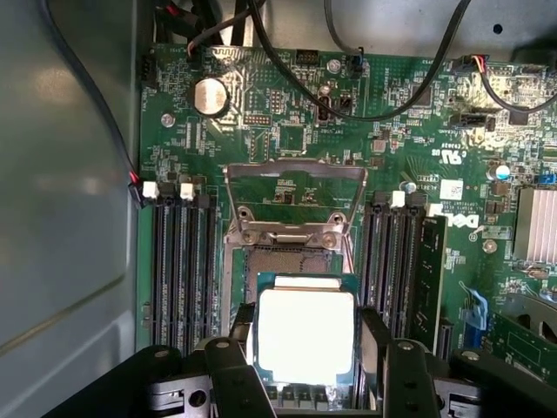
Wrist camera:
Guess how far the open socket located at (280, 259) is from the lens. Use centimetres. 20.2 cm.
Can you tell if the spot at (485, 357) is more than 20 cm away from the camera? Nope.
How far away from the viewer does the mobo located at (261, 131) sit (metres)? 0.199 m.
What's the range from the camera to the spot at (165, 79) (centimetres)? 19.7 cm.
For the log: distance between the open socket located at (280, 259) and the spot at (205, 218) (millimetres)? 50 mm.
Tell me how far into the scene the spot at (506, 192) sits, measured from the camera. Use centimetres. 19.9 cm.
